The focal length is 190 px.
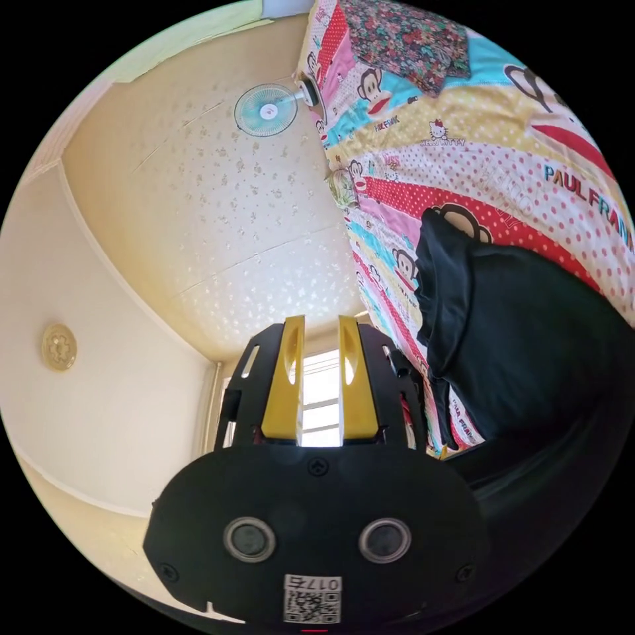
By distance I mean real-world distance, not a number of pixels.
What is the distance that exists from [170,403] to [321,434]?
5.949 feet

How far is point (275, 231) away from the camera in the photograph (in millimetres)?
1324

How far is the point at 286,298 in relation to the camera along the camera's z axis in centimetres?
180.5

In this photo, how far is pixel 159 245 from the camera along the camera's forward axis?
120.1 centimetres

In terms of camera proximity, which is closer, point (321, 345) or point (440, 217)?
point (440, 217)

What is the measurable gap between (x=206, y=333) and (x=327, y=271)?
63.38 inches

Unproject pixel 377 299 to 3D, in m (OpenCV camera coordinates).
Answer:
(0.435, -0.172, 1.256)

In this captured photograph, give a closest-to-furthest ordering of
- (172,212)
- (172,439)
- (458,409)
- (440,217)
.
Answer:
(440,217) → (458,409) → (172,212) → (172,439)

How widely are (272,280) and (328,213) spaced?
753 mm

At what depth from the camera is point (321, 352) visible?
2.110 metres

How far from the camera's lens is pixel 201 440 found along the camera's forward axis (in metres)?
1.875

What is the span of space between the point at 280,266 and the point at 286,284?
0.633ft

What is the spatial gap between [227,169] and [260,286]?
3.397ft

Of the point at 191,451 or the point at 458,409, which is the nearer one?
the point at 458,409

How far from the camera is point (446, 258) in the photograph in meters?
0.307

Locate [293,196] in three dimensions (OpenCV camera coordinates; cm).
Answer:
(-16.0, -91.6, 115.3)

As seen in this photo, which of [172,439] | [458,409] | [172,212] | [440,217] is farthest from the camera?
[172,439]

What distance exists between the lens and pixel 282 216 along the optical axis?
1.248 metres

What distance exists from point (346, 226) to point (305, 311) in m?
0.963

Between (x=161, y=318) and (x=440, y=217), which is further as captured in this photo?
(x=161, y=318)

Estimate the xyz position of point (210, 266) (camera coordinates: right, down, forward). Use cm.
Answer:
(-93.6, -50.4, 144.7)

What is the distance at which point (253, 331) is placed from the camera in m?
2.084

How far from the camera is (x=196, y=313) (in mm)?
1797
